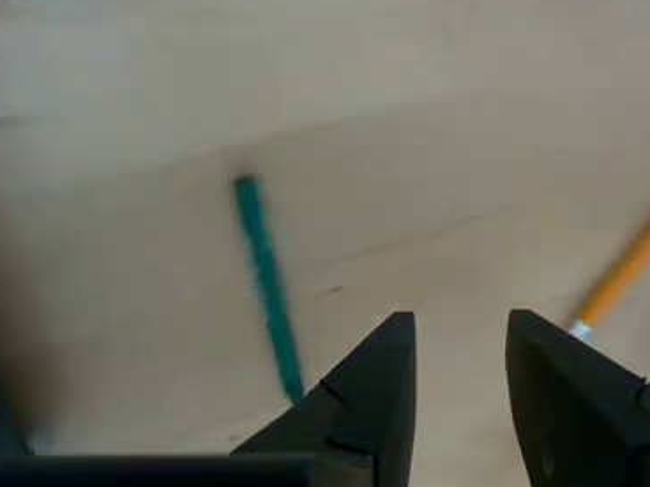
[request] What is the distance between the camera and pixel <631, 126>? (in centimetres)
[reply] Estimated at 21.1 cm.
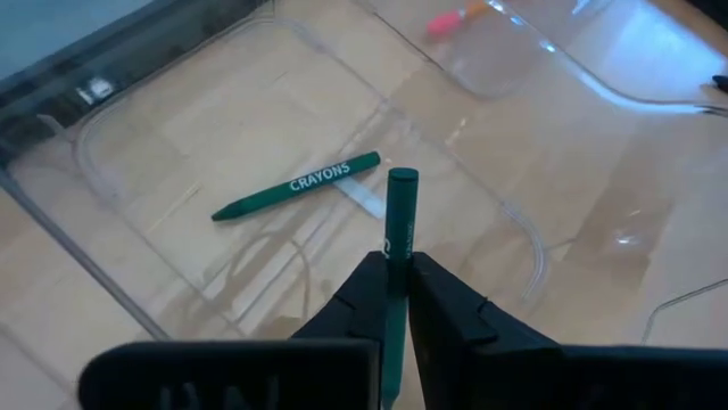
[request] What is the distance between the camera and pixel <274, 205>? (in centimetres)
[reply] Estimated at 18.7 cm.
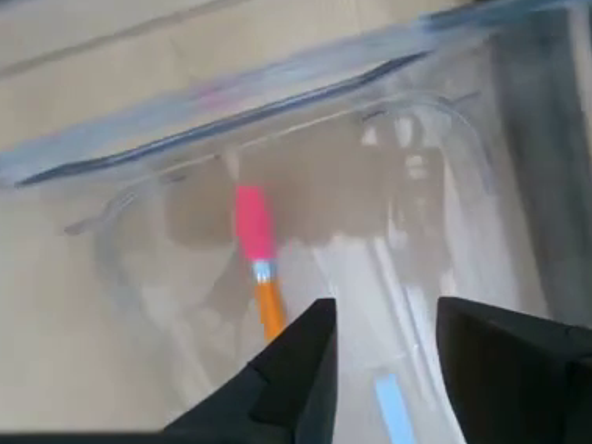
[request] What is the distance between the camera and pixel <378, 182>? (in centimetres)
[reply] Estimated at 17.8 cm.
